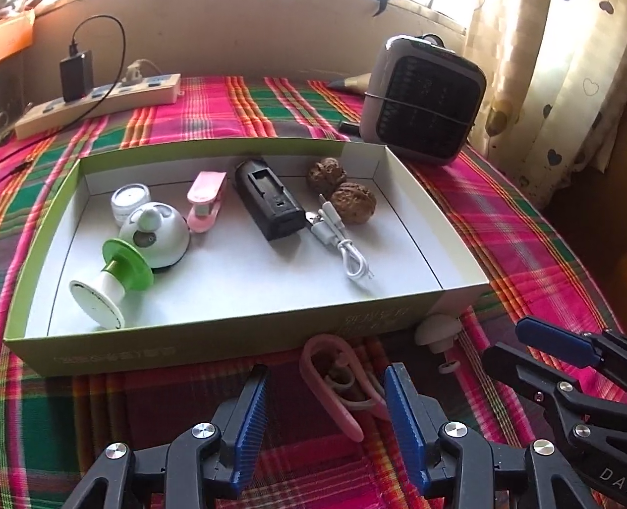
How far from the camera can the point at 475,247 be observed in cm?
23.2

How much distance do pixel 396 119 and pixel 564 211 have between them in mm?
864

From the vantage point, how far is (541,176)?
27.54 inches

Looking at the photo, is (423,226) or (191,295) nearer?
(191,295)

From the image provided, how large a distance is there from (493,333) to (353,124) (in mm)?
269

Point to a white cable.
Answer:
(343, 244)

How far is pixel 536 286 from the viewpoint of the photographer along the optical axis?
218mm

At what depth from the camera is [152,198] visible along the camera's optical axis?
19.2 cm

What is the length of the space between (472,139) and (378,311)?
504mm

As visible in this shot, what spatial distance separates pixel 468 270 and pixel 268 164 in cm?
15.7

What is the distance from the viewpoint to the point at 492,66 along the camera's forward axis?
0.41m

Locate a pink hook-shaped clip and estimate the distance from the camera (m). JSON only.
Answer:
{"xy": [312, 371], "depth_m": 0.118}

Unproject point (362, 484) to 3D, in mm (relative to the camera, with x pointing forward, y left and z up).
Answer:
(100, -20, -95)

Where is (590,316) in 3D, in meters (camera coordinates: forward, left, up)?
(0.210, -0.279, -0.051)

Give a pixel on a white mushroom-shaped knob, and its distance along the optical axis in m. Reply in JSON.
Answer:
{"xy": [437, 332], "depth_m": 0.140}

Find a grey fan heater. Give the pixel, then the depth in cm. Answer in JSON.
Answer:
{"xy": [427, 100], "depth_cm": 26.0}

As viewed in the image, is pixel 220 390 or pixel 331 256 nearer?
pixel 220 390

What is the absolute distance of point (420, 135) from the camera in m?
0.28

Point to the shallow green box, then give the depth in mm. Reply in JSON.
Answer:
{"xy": [229, 348], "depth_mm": 119}

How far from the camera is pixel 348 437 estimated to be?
11.5 centimetres

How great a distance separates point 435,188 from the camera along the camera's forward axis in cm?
28.4

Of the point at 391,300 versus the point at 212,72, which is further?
the point at 212,72

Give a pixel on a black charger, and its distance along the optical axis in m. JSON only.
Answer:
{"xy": [268, 199], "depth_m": 0.182}
